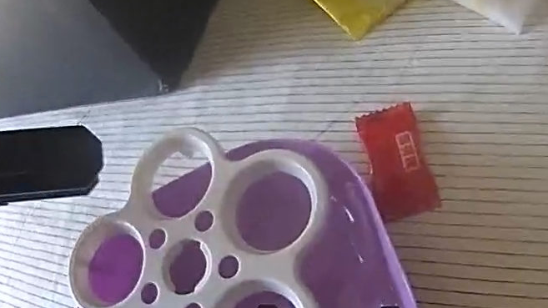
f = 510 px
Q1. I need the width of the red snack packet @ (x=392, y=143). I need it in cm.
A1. about 2.1 cm

